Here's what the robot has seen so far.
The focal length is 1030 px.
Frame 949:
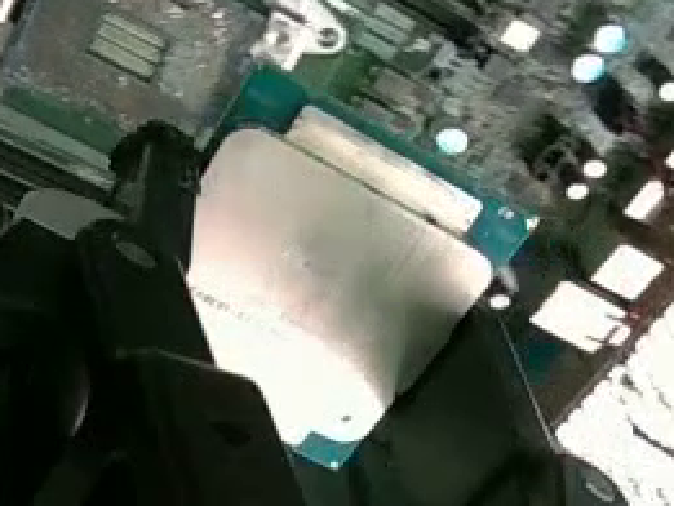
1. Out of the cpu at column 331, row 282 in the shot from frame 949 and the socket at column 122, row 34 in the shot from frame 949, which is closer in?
The cpu.
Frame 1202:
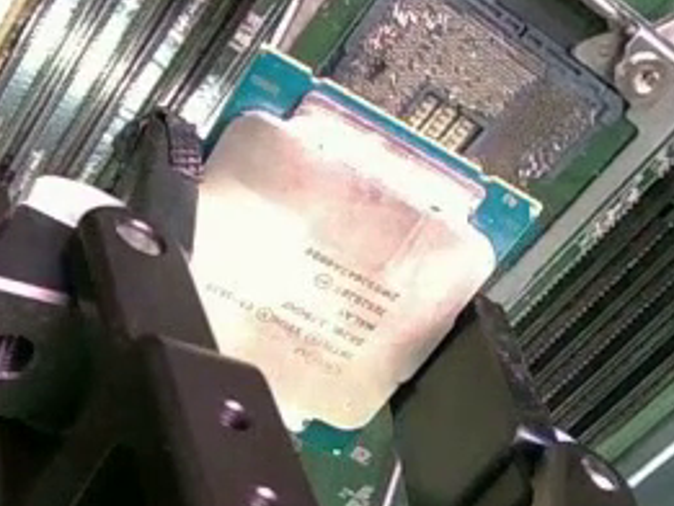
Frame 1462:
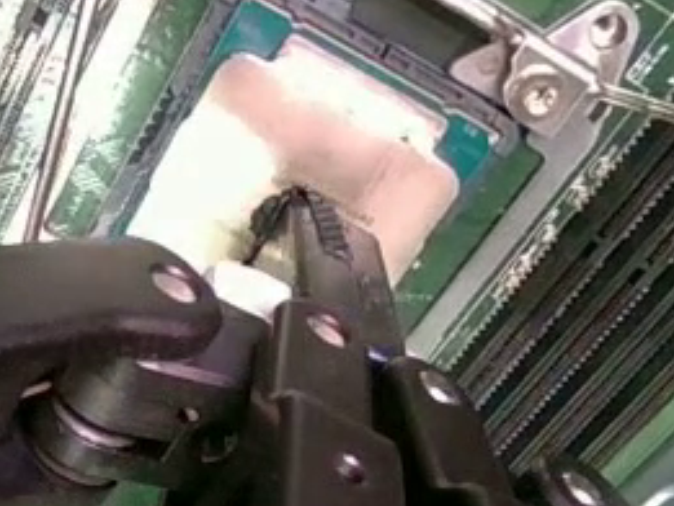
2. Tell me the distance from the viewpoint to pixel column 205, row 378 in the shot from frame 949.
Approximately 3.6 in.
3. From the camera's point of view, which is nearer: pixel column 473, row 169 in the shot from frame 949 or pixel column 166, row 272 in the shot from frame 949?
The nearer one is pixel column 166, row 272 in the shot from frame 949.
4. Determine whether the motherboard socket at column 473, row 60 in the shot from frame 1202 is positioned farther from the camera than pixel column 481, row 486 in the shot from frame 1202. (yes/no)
yes
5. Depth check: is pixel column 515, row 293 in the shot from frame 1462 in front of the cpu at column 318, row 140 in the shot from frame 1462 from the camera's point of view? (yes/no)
no
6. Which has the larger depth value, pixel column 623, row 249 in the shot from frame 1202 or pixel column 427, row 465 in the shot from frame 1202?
Pixel column 623, row 249 in the shot from frame 1202 is deeper.
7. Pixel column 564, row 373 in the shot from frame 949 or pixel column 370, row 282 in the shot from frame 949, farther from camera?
Pixel column 564, row 373 in the shot from frame 949, I'd say.
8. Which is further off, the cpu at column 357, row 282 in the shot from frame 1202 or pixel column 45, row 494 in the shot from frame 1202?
The cpu at column 357, row 282 in the shot from frame 1202 is deeper.
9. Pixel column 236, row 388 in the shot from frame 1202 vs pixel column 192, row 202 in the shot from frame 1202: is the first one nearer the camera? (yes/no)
yes
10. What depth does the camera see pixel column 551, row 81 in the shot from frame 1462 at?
Looks like 6.3 in.
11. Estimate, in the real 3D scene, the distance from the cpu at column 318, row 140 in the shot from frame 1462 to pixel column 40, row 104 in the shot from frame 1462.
Roughly 1.8 in.
